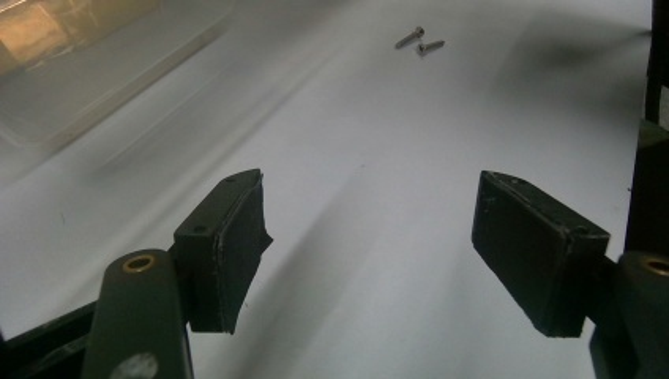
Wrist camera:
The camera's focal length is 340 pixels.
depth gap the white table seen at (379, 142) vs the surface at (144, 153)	1.1 inches
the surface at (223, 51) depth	7.6 inches
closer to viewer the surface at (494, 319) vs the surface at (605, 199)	The surface at (494, 319)
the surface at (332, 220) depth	6.2 inches
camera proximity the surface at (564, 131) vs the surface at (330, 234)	The surface at (330, 234)
